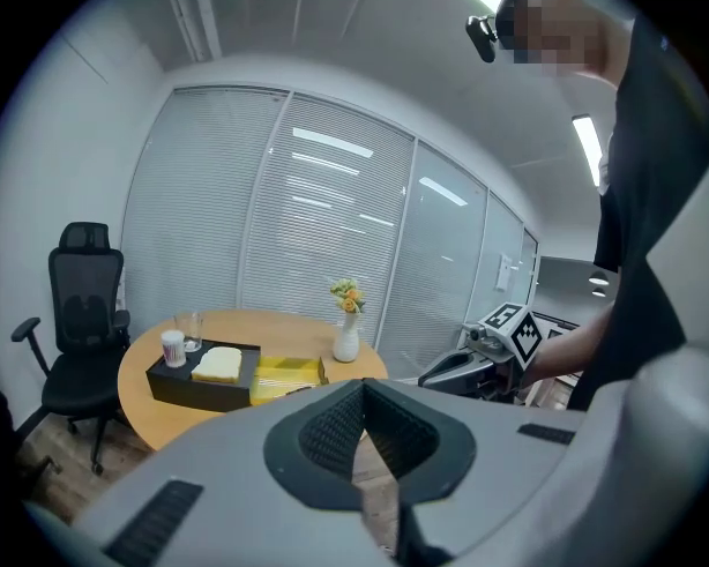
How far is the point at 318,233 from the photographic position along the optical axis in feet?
3.878

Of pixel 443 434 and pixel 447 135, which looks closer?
pixel 443 434

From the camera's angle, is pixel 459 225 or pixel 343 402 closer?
pixel 343 402

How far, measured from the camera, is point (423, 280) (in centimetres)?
151.2

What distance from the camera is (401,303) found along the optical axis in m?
1.476

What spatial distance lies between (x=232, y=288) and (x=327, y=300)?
0.673 m

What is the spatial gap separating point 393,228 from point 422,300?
71.2 centimetres

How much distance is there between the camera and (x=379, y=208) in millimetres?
1288

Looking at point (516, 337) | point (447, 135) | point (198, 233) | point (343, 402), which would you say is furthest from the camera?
point (447, 135)

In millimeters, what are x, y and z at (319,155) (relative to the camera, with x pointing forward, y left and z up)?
(1090, 256, 929)

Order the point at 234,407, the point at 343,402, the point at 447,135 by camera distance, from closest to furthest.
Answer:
the point at 343,402
the point at 234,407
the point at 447,135

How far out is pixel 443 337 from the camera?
1724mm

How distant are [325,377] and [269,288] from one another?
2.854 feet

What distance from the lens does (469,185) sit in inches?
61.10

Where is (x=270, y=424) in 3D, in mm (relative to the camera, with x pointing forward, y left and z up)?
(52, 32, -54)

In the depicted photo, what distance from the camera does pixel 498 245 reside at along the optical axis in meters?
1.830

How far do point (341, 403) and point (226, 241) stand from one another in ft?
4.228

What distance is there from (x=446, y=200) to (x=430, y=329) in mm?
1288

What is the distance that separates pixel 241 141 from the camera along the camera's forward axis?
0.902 metres

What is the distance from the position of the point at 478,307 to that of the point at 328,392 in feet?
7.692

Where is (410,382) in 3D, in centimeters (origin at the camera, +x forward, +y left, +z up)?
(163.8, -59.1, -105.1)

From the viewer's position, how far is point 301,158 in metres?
1.060

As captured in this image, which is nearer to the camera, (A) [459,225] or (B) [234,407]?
(B) [234,407]
